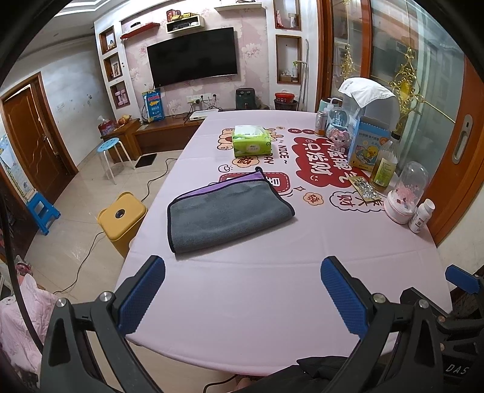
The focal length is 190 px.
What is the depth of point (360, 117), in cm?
47.4
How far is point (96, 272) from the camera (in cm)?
111.2
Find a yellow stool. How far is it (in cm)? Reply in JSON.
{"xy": [120, 221], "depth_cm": 88.5}
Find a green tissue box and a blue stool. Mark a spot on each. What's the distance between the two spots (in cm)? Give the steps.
Green tissue box: at (249, 139), depth ~ 61.6 cm
Blue stool: at (109, 144), depth ~ 169.4 cm
Difference across the image ~ 163.5 cm
Depth difference = 169.4 - 61.6 = 107.8 cm
Total distance = sqrt(difference across the image**2 + depth difference**2) = sqrt(163.5**2 + 107.8**2) = 195.8 cm
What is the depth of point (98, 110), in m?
2.545
